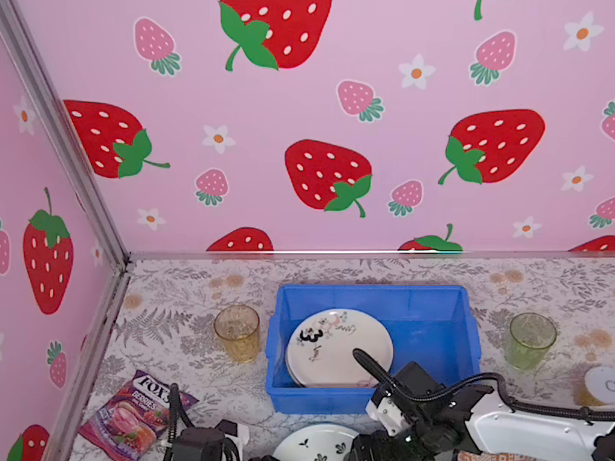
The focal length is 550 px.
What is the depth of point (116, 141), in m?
1.050
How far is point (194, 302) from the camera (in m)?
1.163
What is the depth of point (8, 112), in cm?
90.2
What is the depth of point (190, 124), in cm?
103.8
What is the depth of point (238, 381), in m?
1.037
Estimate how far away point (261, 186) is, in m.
1.145
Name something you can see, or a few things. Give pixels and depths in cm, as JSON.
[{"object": "amber glass cup", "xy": [239, 335], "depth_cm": 97.7}, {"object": "green glass cup", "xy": [526, 349], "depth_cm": 98.6}]
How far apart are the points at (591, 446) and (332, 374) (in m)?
0.541
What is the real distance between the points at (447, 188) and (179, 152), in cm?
54.6
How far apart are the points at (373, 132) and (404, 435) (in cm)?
57.8
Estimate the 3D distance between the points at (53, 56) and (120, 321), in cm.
49.6
